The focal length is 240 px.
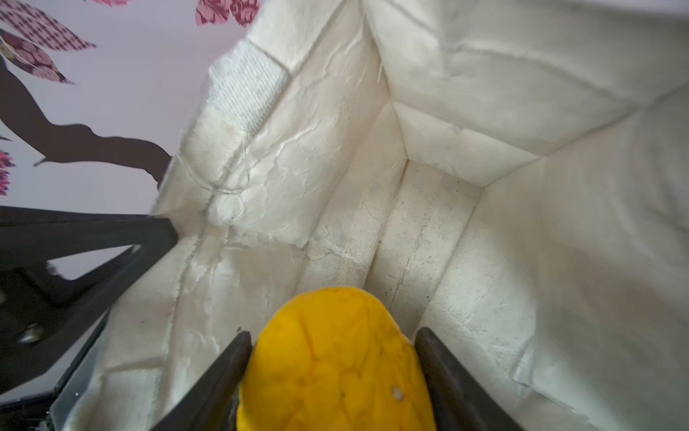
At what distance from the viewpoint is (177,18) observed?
39.6cm

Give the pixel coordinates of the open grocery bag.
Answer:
[523, 261]

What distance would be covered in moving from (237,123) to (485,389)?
0.981 ft

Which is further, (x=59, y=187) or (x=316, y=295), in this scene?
(x=59, y=187)

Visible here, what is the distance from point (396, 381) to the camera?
2.93 inches

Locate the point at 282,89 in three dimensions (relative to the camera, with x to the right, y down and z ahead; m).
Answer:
(-0.027, -0.057, 0.128)

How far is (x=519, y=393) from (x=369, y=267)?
0.183m

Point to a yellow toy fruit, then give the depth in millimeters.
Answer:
(336, 358), 74 millimeters

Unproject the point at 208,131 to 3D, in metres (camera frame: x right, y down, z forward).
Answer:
(-0.070, -0.038, 0.135)

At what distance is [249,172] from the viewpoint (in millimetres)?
151

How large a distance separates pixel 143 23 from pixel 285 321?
0.496 m

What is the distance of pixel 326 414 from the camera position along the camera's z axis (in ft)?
0.216

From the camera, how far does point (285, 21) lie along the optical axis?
116 millimetres

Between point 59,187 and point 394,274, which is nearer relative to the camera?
point 394,274

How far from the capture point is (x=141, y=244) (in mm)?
131

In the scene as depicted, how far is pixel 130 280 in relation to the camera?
0.429 ft

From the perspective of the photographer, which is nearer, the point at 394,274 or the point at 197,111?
the point at 197,111

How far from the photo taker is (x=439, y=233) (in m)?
0.324

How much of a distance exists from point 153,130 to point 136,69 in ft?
0.309
